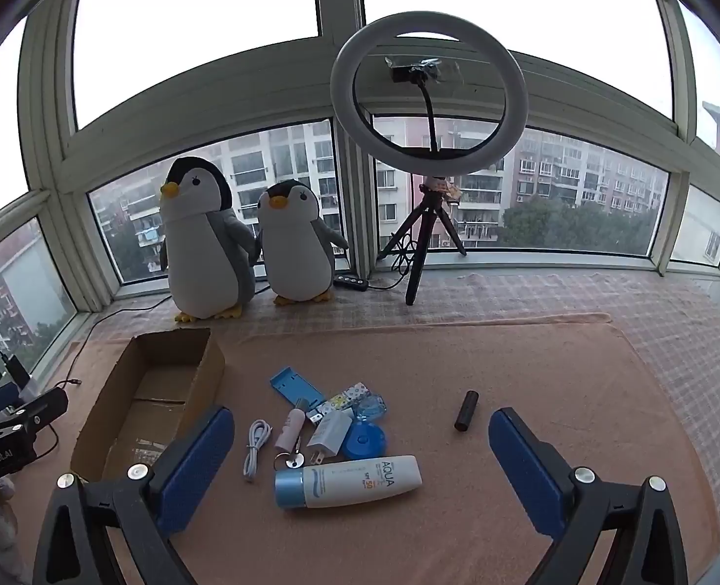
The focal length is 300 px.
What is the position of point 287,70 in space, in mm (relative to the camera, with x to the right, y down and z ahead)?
(-111, -349, 370)

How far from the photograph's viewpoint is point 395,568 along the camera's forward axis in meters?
0.183

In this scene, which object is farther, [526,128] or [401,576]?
[526,128]

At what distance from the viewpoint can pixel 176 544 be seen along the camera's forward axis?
0.188m

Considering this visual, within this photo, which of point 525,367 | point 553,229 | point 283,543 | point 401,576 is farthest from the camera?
point 553,229

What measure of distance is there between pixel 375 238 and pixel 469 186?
0.719 ft

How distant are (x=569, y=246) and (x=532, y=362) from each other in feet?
1.396

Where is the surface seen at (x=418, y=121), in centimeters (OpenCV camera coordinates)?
(10.5, -31.3, 48.3)

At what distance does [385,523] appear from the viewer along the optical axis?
0.223 m

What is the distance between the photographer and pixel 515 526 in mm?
197

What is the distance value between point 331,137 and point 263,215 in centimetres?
18.6

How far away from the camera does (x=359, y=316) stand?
49.7 cm

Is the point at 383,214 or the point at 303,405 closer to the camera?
the point at 303,405

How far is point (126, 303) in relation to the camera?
610mm

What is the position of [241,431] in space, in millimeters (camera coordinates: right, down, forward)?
(-145, 166, 320)

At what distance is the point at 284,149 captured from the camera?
50.7 centimetres

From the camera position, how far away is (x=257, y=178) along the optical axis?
0.534 m

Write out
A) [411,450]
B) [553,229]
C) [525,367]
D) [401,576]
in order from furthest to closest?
[553,229] → [525,367] → [411,450] → [401,576]

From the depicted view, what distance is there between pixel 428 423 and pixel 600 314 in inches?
16.43

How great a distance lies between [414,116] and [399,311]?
34.1cm

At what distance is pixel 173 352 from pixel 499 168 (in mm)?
680

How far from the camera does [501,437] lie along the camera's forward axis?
89mm
